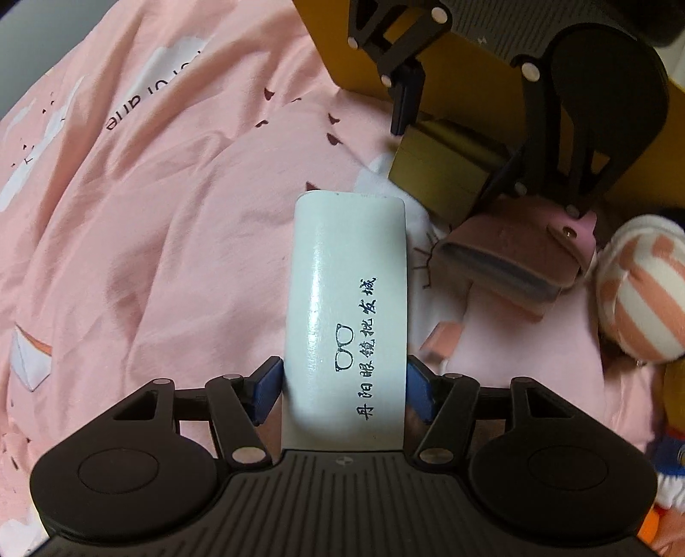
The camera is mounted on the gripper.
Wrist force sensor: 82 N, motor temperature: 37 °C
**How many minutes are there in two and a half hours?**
150 minutes

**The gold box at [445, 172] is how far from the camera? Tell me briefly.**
About 16cm from the camera.

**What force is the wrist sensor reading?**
82 N

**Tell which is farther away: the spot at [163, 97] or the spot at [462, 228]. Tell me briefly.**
The spot at [163, 97], it's more distant.

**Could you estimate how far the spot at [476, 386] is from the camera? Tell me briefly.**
I'd estimate 9cm.

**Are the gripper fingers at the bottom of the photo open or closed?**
Open, around a white case

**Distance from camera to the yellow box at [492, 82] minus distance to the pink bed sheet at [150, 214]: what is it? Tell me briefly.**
Depth difference is -8cm.

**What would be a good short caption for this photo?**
A robot gripper straddles a white case on pink fabric.

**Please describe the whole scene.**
A white case with Chinese writing and a drawing of glasses lies on wrinkled pink printed fabric, between two black gripper fingers with blue pads. At the upper right, another black mechanical part is next to a small gold box and in front of a larger yellow-orange surface. A pink object and a round item with orange and white stripes are on the right.

